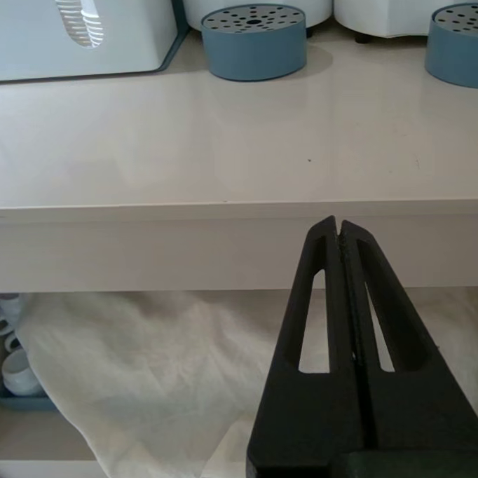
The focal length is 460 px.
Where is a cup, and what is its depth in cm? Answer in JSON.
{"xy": [19, 379], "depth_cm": 72.3}
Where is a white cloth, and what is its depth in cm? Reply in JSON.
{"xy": [150, 359], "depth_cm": 65.9}
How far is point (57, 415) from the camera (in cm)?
74.2
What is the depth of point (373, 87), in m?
0.473
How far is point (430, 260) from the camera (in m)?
0.375
